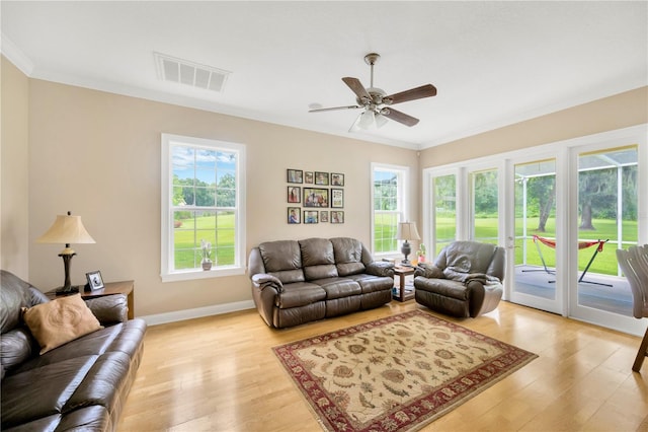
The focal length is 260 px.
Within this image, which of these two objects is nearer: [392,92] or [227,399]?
[227,399]

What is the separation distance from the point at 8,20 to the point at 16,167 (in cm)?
128

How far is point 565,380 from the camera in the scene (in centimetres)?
215

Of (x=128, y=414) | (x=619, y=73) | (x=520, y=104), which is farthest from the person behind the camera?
(x=520, y=104)

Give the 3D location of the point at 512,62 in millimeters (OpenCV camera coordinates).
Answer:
(1892, -1537, 2627)

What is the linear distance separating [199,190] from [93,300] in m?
1.82

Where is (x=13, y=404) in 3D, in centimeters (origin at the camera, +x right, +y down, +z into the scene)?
(-148, 90, 125)

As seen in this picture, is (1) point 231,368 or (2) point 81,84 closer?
(1) point 231,368

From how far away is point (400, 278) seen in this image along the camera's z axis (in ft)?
13.6

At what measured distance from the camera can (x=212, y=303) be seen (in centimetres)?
364

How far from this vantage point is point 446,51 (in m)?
2.46

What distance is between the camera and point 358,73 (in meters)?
2.83

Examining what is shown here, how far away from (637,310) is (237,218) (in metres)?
4.44

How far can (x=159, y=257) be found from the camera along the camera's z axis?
333cm

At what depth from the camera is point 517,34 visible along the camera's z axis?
223cm

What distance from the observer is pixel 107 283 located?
9.90 feet

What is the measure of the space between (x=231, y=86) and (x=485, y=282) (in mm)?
4026

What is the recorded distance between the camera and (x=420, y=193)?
573 cm

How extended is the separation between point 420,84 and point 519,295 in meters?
3.53

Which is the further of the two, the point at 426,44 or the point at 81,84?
the point at 81,84

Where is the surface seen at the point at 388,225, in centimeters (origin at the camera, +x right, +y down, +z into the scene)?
(134, 20, 545)

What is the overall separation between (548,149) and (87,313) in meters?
5.59

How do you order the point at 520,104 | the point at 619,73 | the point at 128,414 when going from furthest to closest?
the point at 520,104 > the point at 619,73 > the point at 128,414
